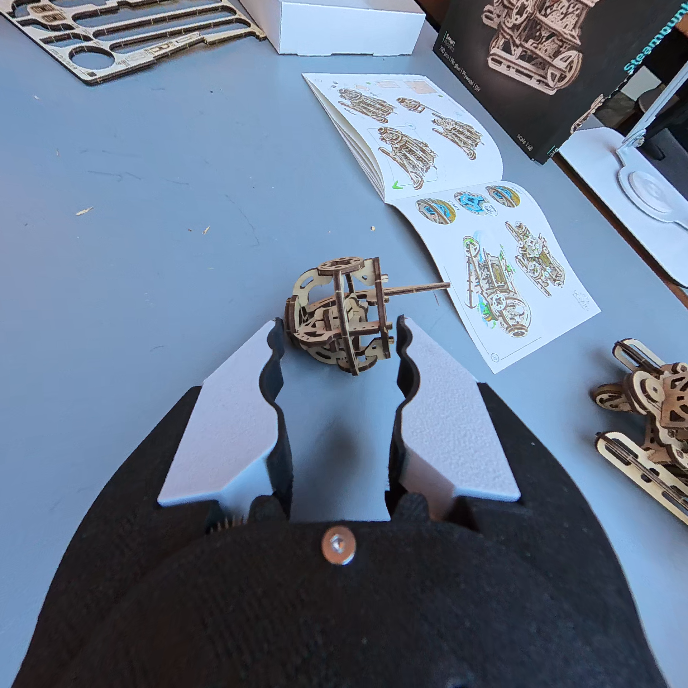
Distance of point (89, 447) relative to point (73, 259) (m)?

0.095

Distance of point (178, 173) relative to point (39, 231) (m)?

0.080

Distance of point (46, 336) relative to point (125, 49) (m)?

0.228

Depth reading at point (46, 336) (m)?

0.131

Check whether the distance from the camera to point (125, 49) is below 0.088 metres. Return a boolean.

false

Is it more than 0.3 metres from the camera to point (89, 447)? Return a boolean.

false

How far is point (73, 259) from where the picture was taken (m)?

0.147

